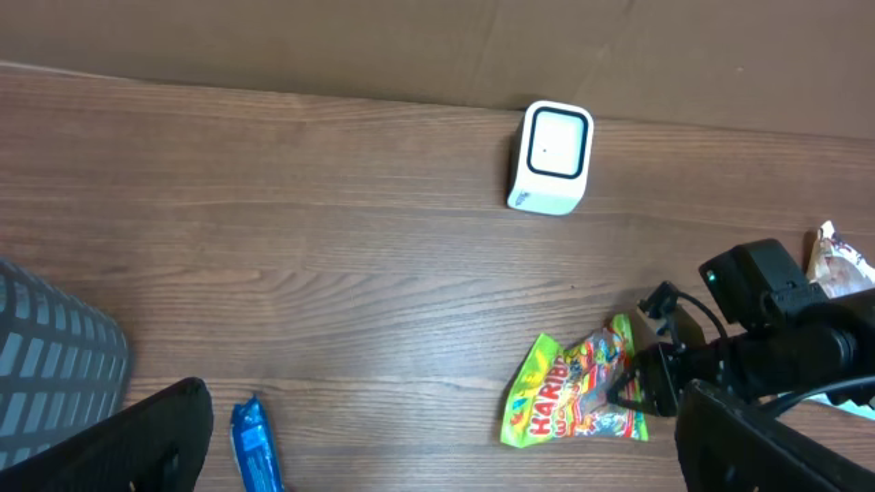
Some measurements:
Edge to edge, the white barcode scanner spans 94 mm.
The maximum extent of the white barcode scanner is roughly 138 mm.
